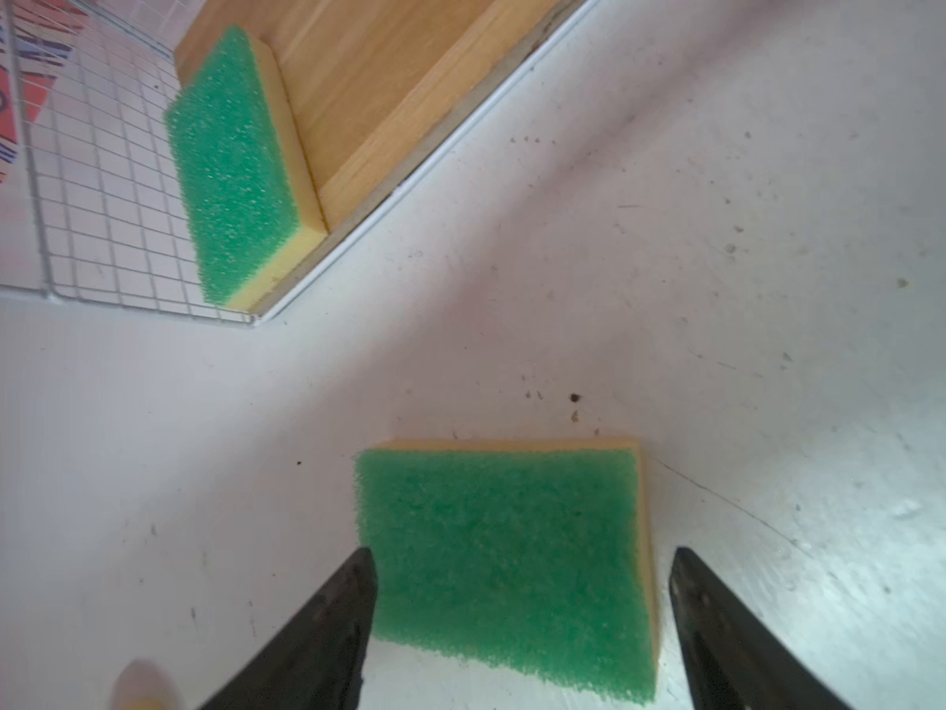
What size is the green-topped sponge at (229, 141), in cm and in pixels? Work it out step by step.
Real span: about 11.5 cm
Opposite edges: (205, 59), (273, 289)
Span in the image = sqrt((273 - 205)^2 + (289 - 59)^2) = 240 px
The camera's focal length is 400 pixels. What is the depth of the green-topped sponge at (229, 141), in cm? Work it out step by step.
Depth = focal length * real span / span in the image = 400 * 11.5 / 240 = 19.2 cm
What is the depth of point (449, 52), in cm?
16.2
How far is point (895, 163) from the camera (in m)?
0.112
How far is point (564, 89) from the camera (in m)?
0.154
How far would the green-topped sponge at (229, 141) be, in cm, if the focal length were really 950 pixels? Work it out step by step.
Depth = focal length * real span / span in the image = 950 * 11.5 / 240 = 45.5 cm
